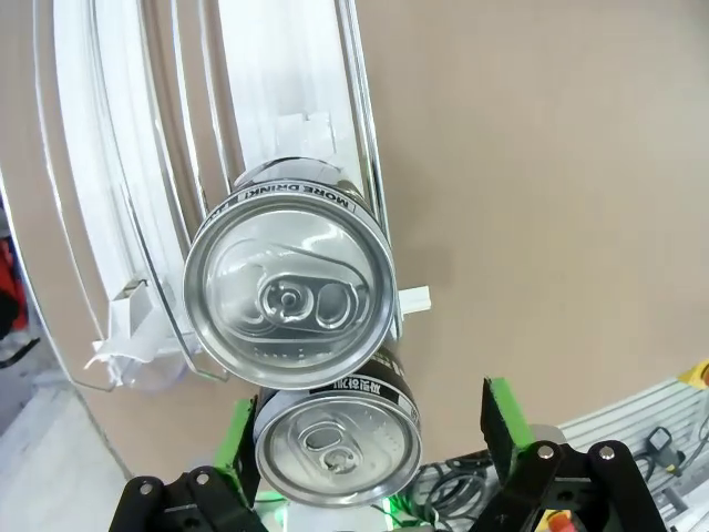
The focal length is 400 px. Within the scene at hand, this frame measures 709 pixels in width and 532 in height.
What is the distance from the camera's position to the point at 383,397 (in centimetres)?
11.7

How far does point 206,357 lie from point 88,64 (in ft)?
0.71

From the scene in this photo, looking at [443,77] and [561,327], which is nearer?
[443,77]

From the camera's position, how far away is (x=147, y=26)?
186 millimetres

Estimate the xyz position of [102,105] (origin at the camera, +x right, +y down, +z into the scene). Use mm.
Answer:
(-154, -102, 197)

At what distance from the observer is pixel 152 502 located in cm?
8.3

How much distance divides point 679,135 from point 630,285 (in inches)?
5.25

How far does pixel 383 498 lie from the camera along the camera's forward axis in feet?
0.41

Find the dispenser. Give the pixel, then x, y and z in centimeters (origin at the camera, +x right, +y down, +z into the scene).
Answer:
(283, 67), at (-4.0, -11.3, 20.1)

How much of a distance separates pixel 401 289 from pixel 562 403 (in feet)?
0.64

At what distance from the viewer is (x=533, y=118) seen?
22.8 centimetres

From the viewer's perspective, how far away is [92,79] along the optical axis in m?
0.19

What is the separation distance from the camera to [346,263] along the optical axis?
0.10 m

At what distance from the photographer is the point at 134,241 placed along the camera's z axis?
22.9 centimetres

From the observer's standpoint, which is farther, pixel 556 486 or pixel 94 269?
pixel 94 269

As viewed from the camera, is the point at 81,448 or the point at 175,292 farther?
the point at 81,448

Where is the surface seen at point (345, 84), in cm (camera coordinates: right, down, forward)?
(-0.6, -10.5, 20.9)

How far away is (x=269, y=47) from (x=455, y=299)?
0.20 meters
